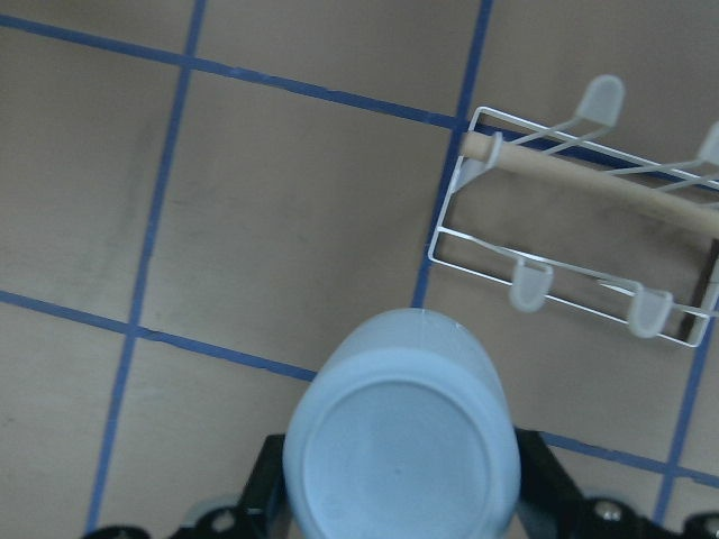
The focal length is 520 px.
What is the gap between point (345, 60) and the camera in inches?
17.15

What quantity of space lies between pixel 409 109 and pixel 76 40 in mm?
294

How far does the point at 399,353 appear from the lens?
127 mm

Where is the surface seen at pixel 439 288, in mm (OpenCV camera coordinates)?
(65, 15, 439)

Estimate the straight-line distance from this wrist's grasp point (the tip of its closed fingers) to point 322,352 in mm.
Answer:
292

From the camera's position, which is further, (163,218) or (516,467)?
(163,218)

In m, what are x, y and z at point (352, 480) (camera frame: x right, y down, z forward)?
(-0.002, 0.051, 0.127)

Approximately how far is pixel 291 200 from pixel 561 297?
23.9 cm

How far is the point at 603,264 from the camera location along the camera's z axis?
1.405 ft

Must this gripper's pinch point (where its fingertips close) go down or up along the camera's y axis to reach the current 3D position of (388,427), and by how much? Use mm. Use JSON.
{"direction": "up", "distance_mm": 20}

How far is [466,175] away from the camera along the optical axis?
1.385 ft

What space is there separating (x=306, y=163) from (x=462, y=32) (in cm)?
16.7

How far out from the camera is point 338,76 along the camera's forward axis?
0.436m

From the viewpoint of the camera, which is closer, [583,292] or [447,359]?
[447,359]

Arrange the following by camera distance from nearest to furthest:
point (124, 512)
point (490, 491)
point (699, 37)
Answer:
point (490, 491)
point (699, 37)
point (124, 512)

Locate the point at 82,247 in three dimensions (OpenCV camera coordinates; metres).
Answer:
(-0.246, -0.019, 0.459)

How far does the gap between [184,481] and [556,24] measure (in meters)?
0.500

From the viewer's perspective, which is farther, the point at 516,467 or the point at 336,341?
the point at 336,341

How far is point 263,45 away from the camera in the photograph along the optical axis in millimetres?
440

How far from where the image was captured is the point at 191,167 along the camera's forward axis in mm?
449

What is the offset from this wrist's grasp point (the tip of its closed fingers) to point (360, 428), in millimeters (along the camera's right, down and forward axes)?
(-12, -19, -33)

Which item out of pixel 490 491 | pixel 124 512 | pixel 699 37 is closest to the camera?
pixel 490 491

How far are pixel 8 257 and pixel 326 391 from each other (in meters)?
0.457

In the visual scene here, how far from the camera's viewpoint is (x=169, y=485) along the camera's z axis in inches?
18.26

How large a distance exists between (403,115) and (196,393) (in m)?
0.299

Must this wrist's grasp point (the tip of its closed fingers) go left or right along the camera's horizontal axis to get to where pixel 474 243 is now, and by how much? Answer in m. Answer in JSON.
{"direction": "right", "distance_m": 0.082}

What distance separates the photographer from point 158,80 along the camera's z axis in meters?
0.447
